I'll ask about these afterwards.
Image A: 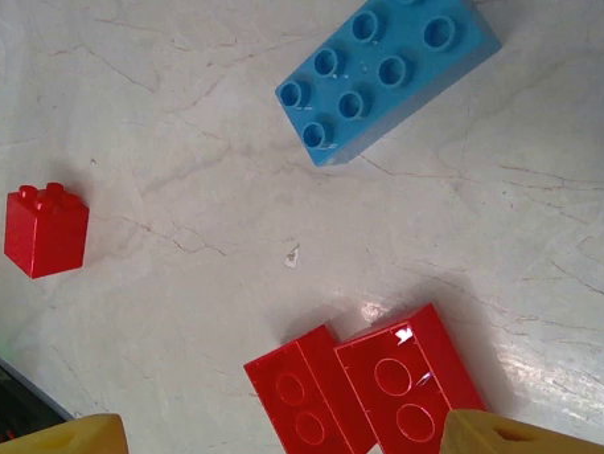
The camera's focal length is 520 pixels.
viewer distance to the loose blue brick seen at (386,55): 151 millimeters
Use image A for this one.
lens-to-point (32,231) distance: 266 millimeters
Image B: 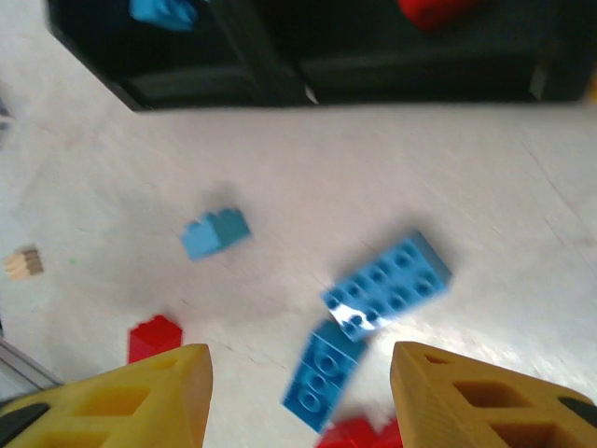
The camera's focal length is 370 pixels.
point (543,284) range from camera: 169 millimeters
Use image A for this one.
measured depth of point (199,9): 219 millimeters
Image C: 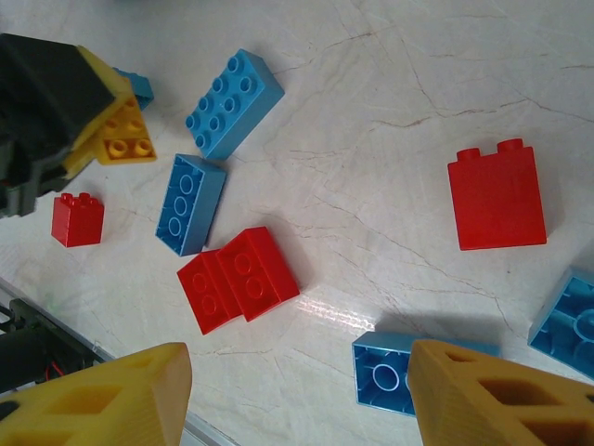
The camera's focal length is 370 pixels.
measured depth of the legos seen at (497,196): 147 millimeters
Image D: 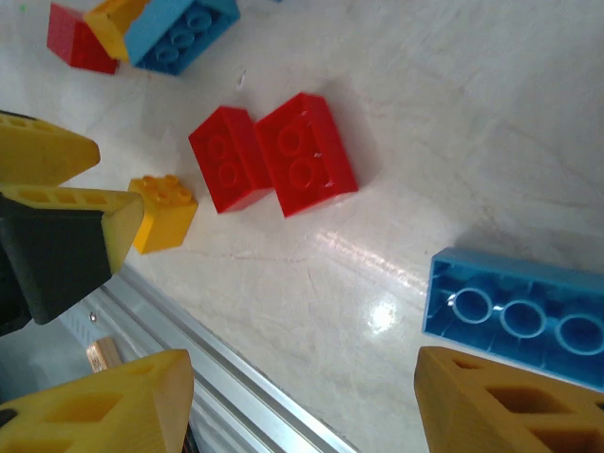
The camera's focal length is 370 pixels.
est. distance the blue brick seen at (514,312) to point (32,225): 177 millimeters
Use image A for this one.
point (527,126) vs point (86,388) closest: Point (527,126)
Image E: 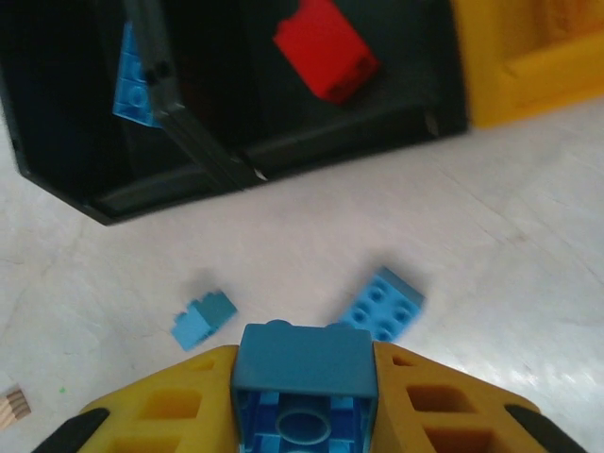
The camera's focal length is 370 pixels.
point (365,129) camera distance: 169 millimeters
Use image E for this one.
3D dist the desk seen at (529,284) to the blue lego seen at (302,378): 163 millimeters
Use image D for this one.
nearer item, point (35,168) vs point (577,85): Point (577,85)
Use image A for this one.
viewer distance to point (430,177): 174 millimeters
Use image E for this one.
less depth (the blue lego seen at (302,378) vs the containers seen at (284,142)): The blue lego
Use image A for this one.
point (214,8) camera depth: 214 millimeters
